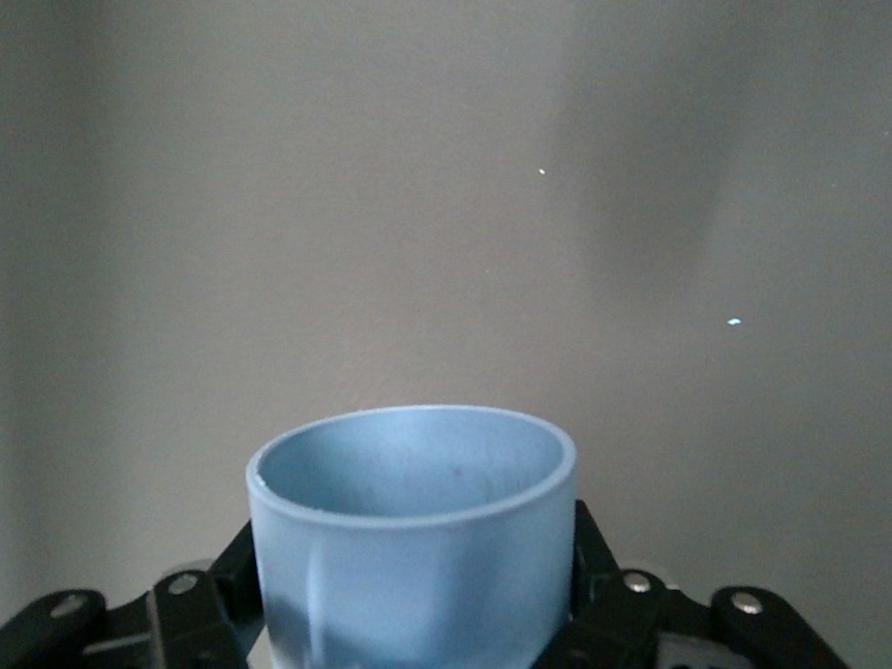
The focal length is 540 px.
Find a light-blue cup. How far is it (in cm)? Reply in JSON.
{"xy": [413, 526], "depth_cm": 9.5}
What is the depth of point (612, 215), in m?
0.342
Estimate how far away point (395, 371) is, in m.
0.391
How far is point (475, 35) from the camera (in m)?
0.322
